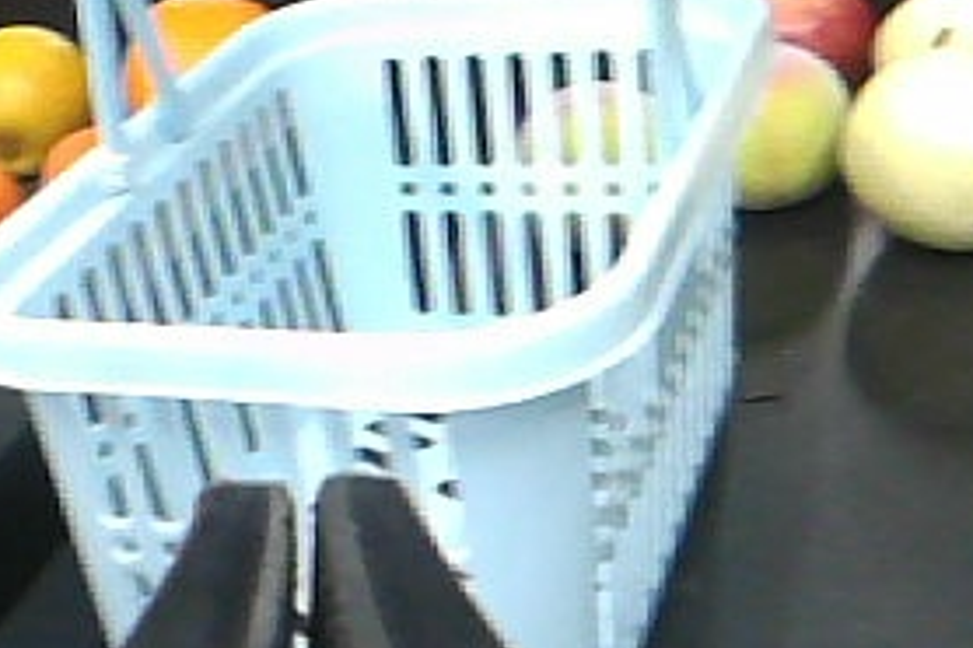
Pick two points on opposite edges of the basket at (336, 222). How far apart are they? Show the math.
Real span ≈ 22.9 cm
Edge pixels: (71, 168), (732, 304)
Apparent span = sqrt((732 - 71)^2 + (304 - 168)^2) = 675 px
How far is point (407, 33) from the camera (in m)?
0.67
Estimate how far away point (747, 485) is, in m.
0.60
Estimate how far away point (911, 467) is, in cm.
59.2
